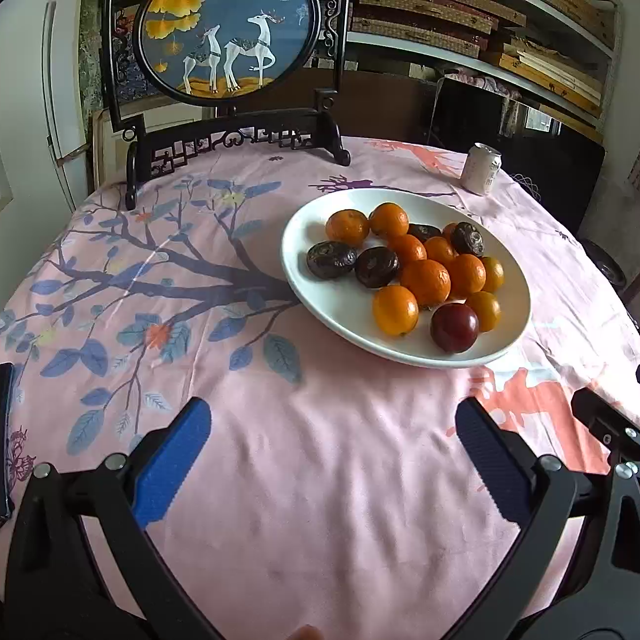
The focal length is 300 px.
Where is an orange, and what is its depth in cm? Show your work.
Location: (396, 309)
Endpoints: (388, 286), (402, 334)
Span in the image = √((402 - 388)² + (334 - 286)²) = 50 px
True span ≈ 3.9 cm
Depth = focal length × true span / span in the image = 300 × 3.9 / 50 = 23.4 cm
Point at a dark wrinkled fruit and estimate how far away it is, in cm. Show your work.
Location: (330, 258)
Endpoints: (306, 260), (355, 260)
Span in the image = 355 - 306 = 49 px
True span ≈ 4.4 cm
Depth = focal length × true span / span in the image = 300 × 4.4 / 49 = 26.9 cm
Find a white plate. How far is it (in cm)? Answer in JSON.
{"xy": [341, 303], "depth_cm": 25.9}
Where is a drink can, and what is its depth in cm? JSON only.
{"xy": [483, 161], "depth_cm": 43.6}
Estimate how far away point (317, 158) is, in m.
0.504
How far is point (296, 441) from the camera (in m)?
0.186
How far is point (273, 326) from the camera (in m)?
0.246
